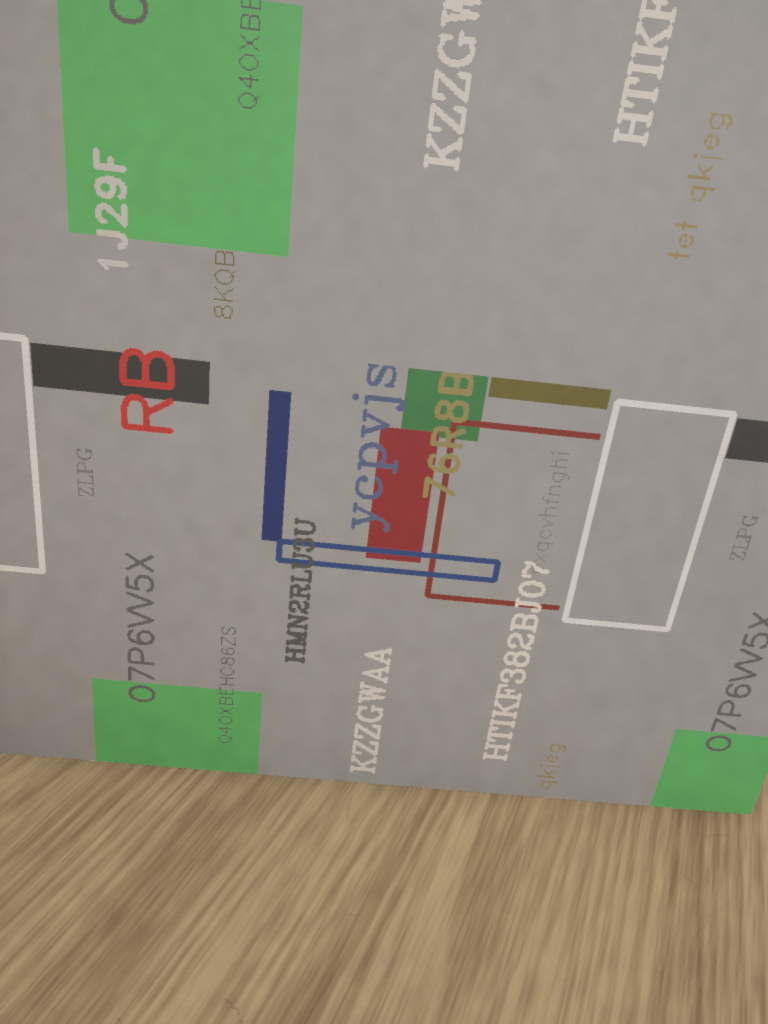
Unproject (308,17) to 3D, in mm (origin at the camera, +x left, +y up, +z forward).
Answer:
(12, 80, 133)

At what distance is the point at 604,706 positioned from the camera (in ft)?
0.64

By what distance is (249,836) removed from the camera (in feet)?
0.61

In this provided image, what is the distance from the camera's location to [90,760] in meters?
0.20

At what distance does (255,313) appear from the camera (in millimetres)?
154

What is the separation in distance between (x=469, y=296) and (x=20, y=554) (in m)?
0.11

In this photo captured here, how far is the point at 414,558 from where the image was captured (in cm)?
17.6

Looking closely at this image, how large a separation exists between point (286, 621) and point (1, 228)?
0.313 ft

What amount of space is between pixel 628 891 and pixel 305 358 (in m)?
0.14

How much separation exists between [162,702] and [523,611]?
0.283 ft

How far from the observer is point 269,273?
0.494 ft

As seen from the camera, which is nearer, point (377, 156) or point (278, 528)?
point (377, 156)

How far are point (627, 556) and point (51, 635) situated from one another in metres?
0.13

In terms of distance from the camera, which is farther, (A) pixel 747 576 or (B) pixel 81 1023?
(A) pixel 747 576

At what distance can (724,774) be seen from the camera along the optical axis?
0.666 ft

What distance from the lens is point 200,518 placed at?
0.17 m

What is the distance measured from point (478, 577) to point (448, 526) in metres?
0.01

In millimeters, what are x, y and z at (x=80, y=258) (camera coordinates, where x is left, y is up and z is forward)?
(55, 46, 149)

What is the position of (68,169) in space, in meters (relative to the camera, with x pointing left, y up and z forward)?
(0.055, 0.059, 0.143)

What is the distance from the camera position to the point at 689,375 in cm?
15.9

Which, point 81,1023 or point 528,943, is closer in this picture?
point 81,1023
